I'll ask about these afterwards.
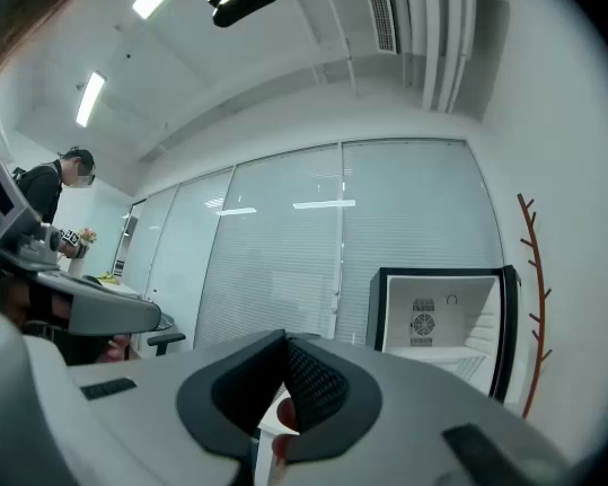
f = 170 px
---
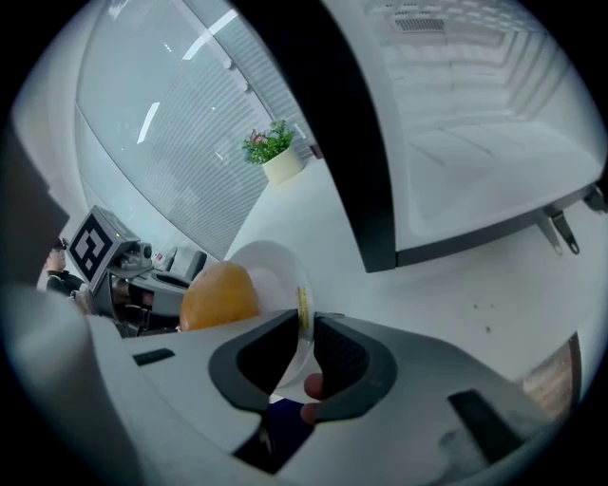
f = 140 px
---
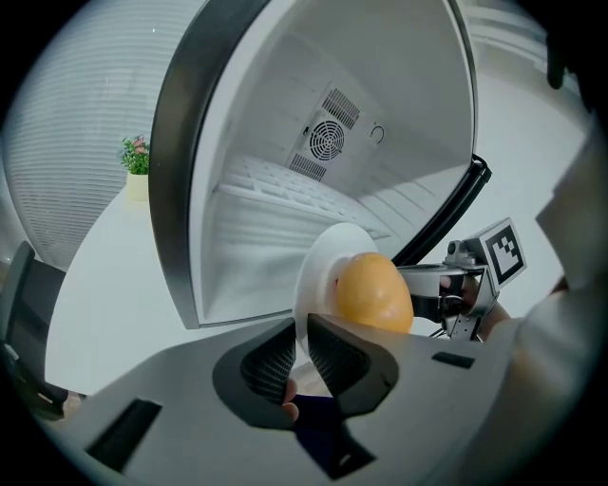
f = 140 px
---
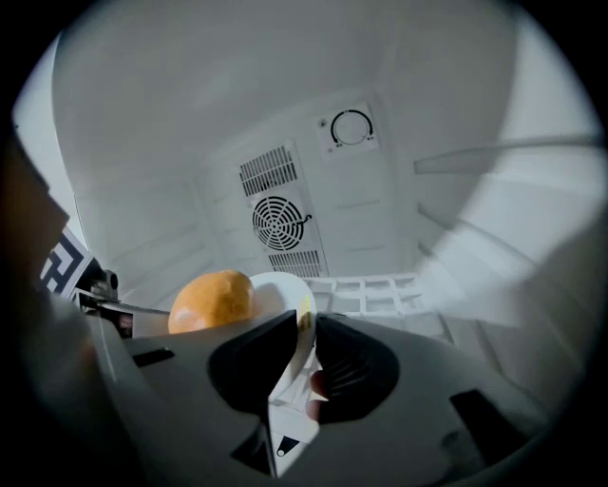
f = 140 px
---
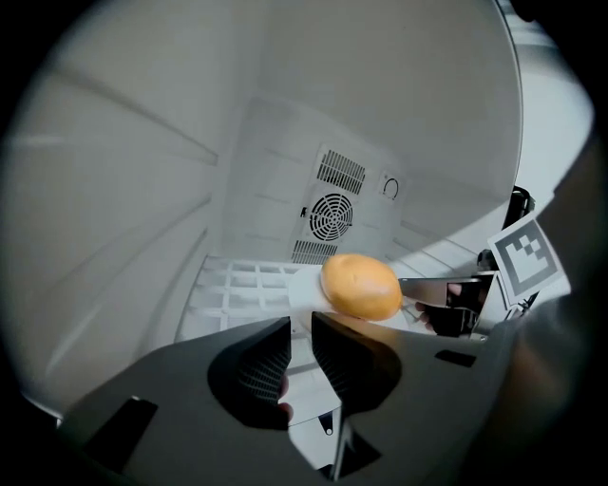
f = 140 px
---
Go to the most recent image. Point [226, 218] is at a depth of 0.18 m.
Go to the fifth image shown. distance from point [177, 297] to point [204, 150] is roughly 0.11 m
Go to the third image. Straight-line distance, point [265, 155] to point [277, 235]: 0.20 m.
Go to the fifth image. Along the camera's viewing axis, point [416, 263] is 0.24 m out.
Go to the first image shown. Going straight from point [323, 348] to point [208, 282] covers 1.48 m.
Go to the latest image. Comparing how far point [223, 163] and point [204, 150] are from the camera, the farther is point [223, 163].
